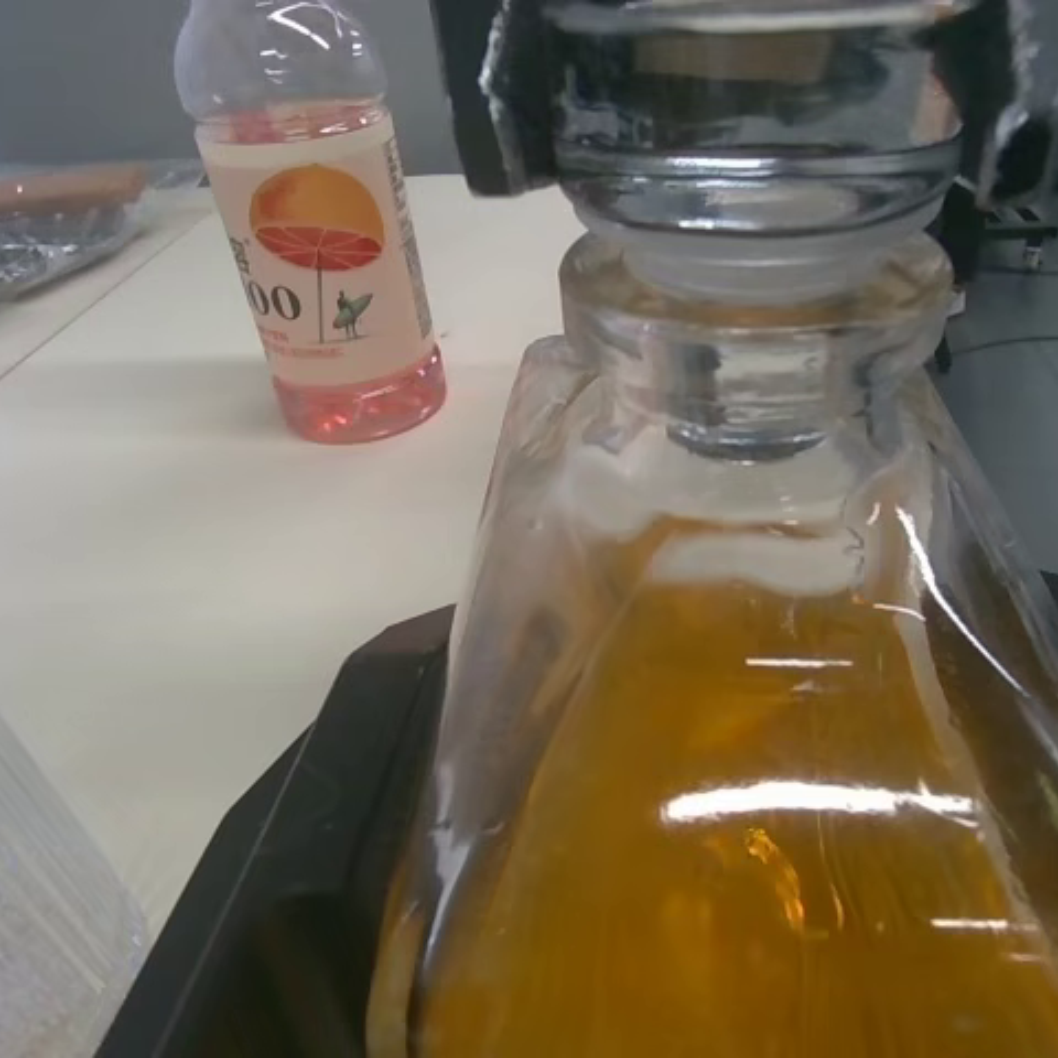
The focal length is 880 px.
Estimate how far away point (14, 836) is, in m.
0.129
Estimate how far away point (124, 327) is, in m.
0.412
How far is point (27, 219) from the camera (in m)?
0.466
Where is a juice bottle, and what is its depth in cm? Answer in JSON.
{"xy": [283, 82], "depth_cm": 26.3}
